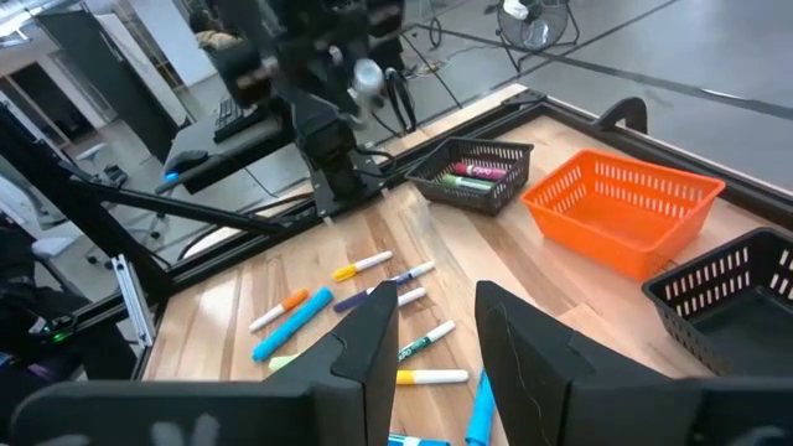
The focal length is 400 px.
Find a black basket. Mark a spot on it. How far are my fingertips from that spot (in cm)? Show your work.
Where the fingertips would meet: pixel (437, 293), depth ≈ 10.9 cm
Black basket: pixel (480, 153), depth ≈ 60.4 cm
Forward = object depth - fingertip depth = 60.4 - 10.9 = 49.5 cm
Right of the fingertips ≈ 11.3 cm
Down from the fingertips ≈ -12.7 cm
Straight-line distance = √(forward² + right² + down²) = √(49.5² + 11.3² + (-12.7)²) = 52.3 cm
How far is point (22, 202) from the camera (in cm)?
287.0
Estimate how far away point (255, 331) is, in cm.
53.0
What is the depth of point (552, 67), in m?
2.984
